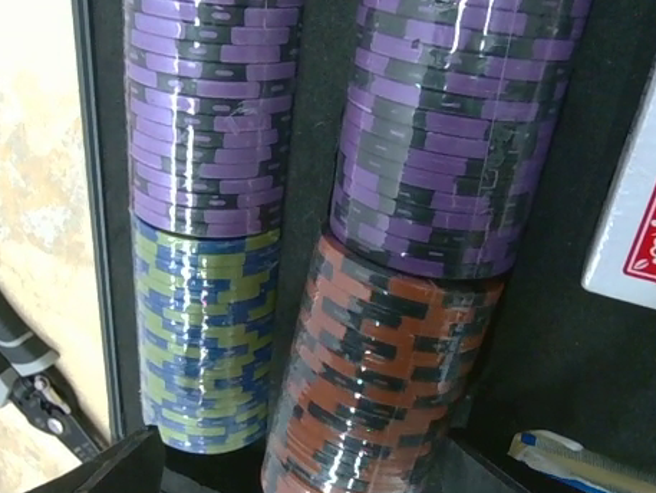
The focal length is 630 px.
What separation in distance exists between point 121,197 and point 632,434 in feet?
0.428

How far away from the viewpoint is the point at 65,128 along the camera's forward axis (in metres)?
0.227

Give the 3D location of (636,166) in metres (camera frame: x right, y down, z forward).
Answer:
(0.051, -0.013, 0.106)

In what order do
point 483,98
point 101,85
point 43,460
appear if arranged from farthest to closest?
point 43,460 → point 101,85 → point 483,98

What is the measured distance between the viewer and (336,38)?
0.123 metres

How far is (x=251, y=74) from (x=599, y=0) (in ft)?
0.203

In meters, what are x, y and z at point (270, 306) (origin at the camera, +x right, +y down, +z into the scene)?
(-0.014, 0.015, 0.153)

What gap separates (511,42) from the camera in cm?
9.9

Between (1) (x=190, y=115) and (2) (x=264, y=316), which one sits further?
(2) (x=264, y=316)

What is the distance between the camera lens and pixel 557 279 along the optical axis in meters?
0.124

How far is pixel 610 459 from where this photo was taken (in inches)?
5.30

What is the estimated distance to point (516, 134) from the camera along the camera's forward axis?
107mm

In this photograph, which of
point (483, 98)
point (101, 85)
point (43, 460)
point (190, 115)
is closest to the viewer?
point (483, 98)

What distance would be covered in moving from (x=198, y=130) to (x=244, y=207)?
1.9 centimetres

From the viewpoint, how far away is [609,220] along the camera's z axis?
0.111 meters

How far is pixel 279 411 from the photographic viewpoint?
14.8cm

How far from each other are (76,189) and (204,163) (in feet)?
0.427

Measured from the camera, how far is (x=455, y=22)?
99 mm

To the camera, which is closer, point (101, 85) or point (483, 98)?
point (483, 98)

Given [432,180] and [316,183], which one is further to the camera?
[316,183]

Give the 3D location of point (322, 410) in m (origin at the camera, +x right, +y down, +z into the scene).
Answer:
(-0.001, 0.035, 0.133)

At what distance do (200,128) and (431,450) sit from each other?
0.086 m

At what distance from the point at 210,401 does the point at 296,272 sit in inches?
1.66
